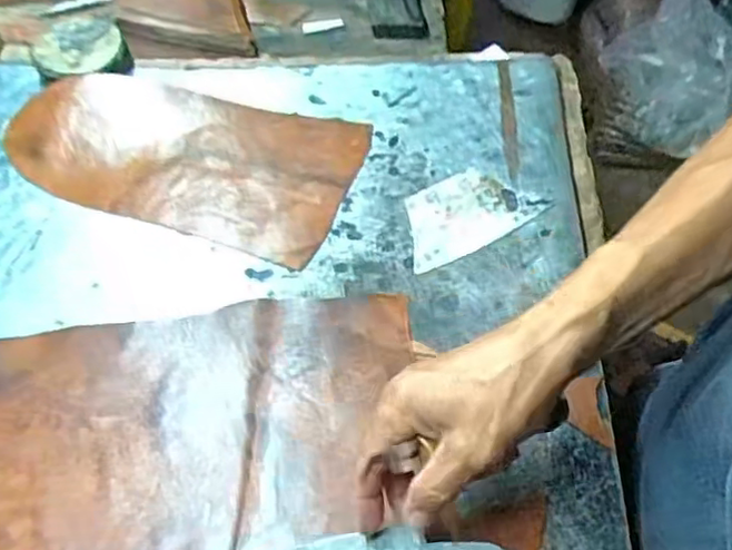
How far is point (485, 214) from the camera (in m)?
0.557
